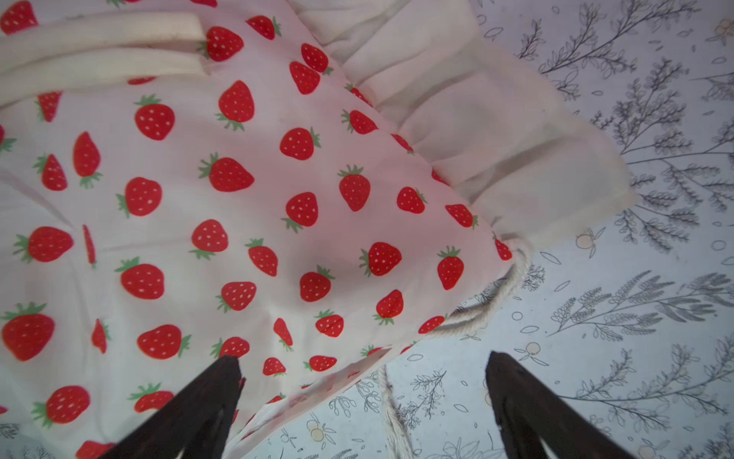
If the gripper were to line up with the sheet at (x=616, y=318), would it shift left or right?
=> right
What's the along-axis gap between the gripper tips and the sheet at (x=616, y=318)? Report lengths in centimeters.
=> 6.3
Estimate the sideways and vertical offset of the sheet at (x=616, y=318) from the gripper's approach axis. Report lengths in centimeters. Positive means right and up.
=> 16.4, -3.6
